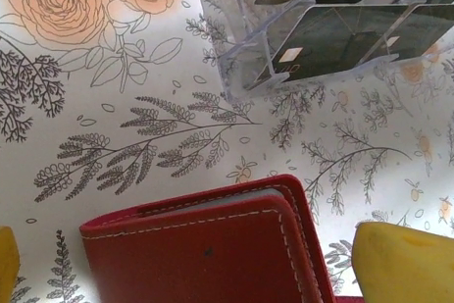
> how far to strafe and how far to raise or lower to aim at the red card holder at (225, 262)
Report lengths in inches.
right by 0.4 inches and down by 0.2 inches
